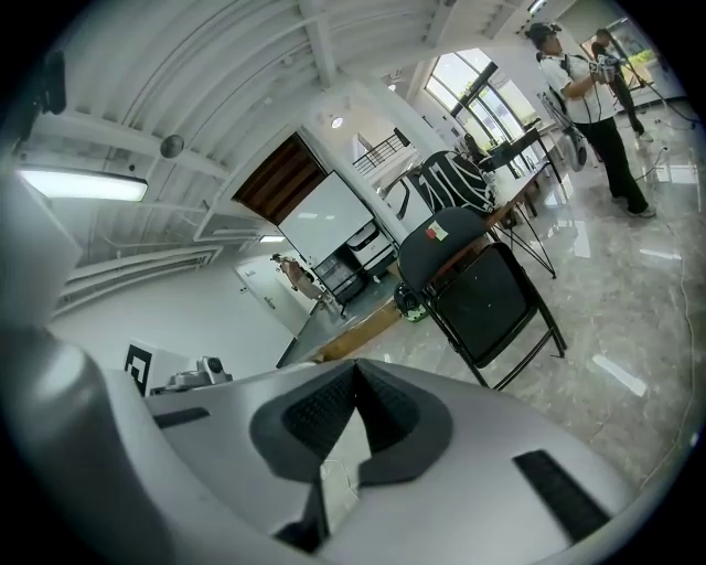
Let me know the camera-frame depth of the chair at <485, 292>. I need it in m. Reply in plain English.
The chair at <485, 292> sits about 0.57 metres away.
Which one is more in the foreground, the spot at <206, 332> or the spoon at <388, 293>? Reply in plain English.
I'd need a view that shows the spoon, and this one doesn't.
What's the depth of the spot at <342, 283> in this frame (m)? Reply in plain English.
2.90 metres or so.
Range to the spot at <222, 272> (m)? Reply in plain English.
Roughly 2.75 metres from the viewpoint.
